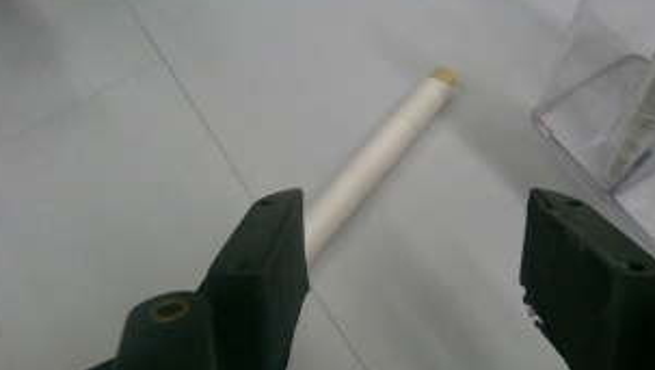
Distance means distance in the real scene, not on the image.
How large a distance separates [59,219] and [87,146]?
1.23 inches

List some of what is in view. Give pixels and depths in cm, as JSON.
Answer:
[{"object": "white tube", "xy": [377, 156], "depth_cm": 16.1}]

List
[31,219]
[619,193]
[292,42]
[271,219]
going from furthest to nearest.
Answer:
1. [292,42]
2. [31,219]
3. [619,193]
4. [271,219]

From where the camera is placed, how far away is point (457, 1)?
0.204m

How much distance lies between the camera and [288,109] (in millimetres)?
189

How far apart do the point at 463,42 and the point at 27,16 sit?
0.649 feet

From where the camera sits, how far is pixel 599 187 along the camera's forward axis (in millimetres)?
154

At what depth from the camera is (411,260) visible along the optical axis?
6.06 inches

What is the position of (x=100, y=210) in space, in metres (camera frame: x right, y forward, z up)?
(-0.082, 0.179, -0.010)

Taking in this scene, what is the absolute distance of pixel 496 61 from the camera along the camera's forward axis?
186 mm

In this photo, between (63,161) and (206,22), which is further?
(206,22)

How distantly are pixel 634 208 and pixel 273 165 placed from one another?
128 millimetres

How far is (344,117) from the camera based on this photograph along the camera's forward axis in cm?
18.4

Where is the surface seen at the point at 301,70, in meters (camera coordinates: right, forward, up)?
(-0.010, 0.197, 0.047)

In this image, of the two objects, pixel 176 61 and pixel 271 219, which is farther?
pixel 176 61

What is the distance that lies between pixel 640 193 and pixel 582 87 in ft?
0.144

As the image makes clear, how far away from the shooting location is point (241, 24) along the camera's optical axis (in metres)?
0.213

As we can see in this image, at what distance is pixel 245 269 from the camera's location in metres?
0.074
